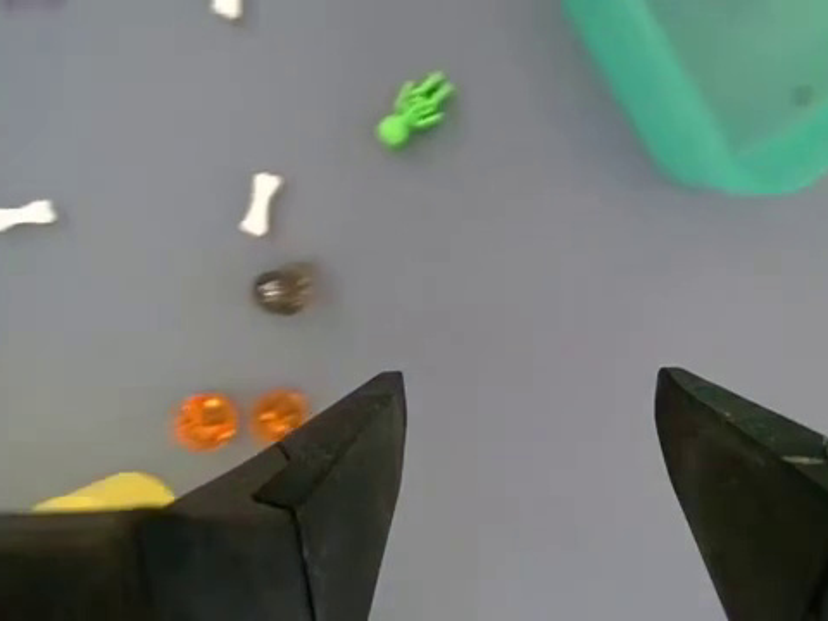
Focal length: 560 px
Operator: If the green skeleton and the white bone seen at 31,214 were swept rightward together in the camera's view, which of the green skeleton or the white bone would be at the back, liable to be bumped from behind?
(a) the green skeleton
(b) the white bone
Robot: (b) the white bone
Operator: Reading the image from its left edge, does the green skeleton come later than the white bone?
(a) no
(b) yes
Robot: (b) yes
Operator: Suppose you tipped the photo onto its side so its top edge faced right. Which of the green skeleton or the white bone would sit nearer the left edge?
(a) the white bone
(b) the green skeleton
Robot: (a) the white bone
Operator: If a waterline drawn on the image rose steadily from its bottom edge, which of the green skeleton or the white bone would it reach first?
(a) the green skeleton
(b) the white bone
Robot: (b) the white bone
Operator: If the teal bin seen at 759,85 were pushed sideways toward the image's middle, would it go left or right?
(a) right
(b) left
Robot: (b) left
